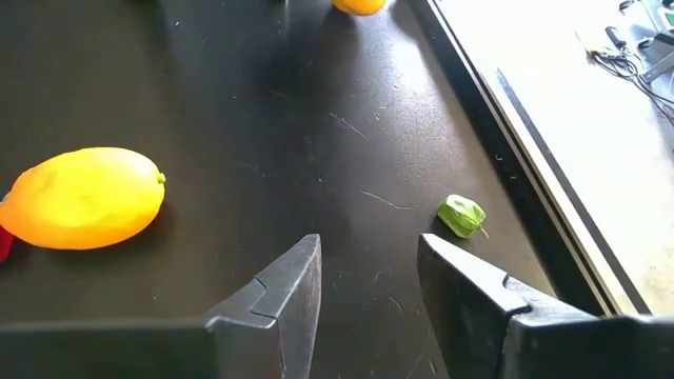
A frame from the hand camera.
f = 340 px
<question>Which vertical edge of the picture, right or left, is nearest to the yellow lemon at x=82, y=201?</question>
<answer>left</answer>
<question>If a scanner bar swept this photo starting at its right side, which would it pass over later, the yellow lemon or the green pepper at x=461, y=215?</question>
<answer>the yellow lemon</answer>
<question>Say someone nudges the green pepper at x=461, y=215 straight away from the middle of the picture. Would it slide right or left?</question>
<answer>right</answer>
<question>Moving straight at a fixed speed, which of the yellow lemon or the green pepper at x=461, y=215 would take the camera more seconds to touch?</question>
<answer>the green pepper</answer>
